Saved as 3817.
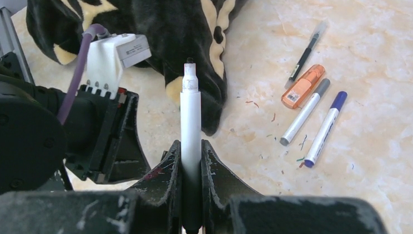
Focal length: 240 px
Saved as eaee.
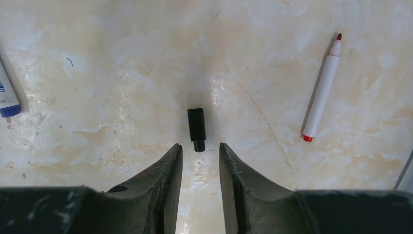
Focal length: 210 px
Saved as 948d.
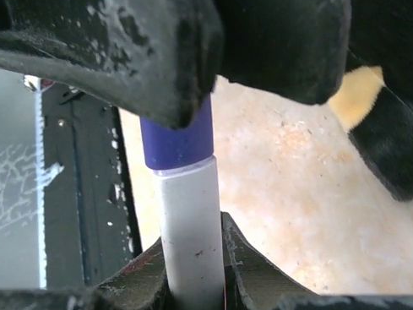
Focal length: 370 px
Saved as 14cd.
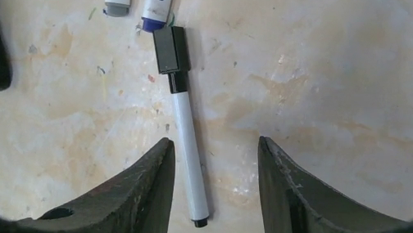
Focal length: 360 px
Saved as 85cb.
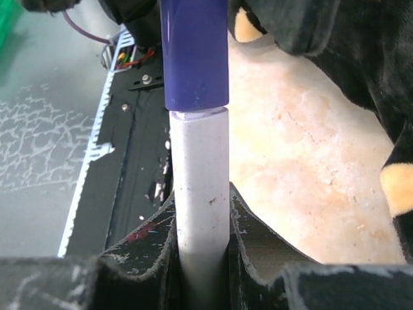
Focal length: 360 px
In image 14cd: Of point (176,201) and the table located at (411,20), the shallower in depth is the table located at (411,20).
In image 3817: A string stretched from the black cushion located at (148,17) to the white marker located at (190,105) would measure 26.1 centimeters.
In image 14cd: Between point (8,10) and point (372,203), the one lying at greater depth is point (8,10).
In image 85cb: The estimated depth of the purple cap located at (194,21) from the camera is 6.5 centimeters.
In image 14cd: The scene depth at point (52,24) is 22.4 centimeters.
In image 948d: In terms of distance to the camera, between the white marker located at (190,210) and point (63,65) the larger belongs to the white marker located at (190,210).
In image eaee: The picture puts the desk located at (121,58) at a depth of 15.1 centimeters.
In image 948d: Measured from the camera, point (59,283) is 38.6 centimeters away.
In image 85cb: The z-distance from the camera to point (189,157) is 7.8 centimeters.
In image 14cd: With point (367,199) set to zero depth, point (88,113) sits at 6.4 centimeters.
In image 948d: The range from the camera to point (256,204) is 32.1 centimeters.
